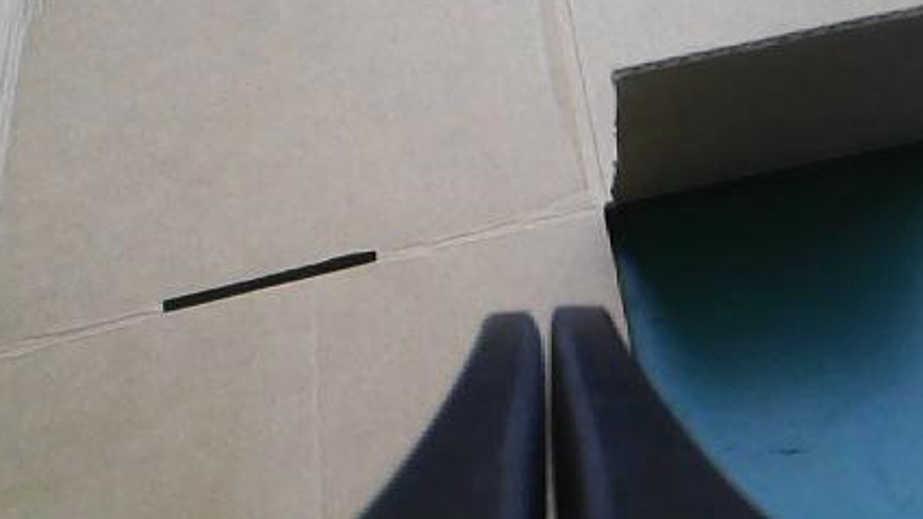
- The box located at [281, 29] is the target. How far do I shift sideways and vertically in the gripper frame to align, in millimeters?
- Move 77 mm left and 24 mm down.
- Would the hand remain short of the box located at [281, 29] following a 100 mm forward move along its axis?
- yes
